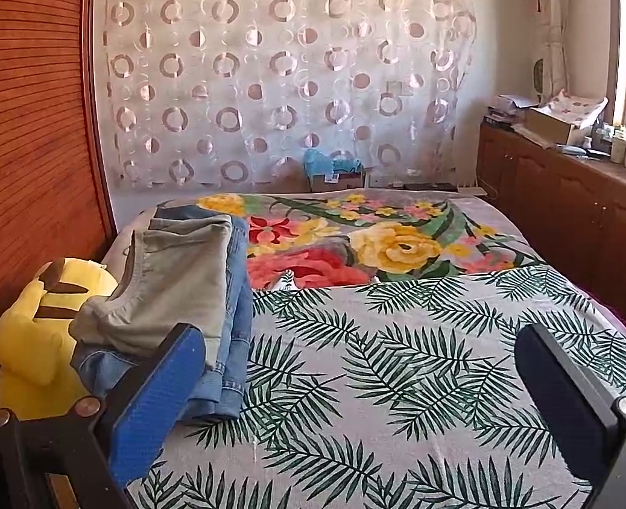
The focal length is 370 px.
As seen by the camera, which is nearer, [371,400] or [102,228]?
[371,400]

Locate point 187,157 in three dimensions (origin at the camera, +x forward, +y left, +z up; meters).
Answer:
(2.089, 0.758, 0.558)

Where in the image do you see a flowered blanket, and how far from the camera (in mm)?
(368,242), 1200 mm

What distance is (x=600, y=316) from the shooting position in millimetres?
431

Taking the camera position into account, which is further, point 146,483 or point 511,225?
point 511,225

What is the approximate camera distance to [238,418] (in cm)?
34.2

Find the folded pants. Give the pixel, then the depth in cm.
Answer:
[186, 295], 36.5 cm

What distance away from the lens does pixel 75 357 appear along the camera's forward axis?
11.85 inches

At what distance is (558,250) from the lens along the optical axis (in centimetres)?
157.6

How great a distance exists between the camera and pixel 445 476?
0.923 ft

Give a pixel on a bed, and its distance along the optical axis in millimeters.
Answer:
(398, 423), 341 millimeters

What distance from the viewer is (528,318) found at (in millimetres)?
458

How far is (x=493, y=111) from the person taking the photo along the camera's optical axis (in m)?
2.04

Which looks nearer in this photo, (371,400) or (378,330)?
(371,400)

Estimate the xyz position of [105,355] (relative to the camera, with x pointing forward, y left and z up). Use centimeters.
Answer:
(29.8, 19.3, -9.5)

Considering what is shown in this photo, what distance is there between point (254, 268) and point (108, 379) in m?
0.78

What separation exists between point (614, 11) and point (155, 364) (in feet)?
7.56

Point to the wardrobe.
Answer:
[6, 91]

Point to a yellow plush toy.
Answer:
[36, 338]

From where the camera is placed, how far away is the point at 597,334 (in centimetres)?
40.4

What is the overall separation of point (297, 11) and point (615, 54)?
177.0 cm

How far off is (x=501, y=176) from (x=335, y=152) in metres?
1.02
